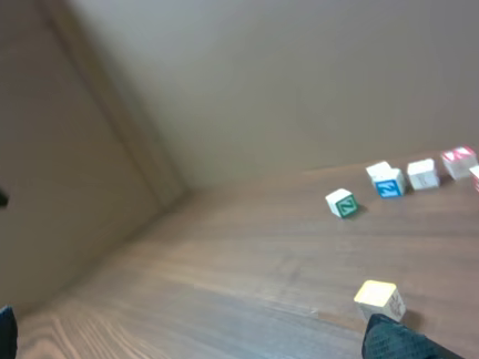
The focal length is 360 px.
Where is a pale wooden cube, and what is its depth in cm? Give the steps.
Location: (421, 171)
Edges: (419, 160), (426, 188)
Apparent size = √((426 − 419)² + (188 − 160)²) = 29 px
Actual size ≈ 4.1 cm
Depth = focal length × actual size / apparent size = 360 × 4.1 / 29 = 50.9 cm
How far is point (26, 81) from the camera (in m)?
0.918
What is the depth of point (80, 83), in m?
1.000
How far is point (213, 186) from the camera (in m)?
1.067
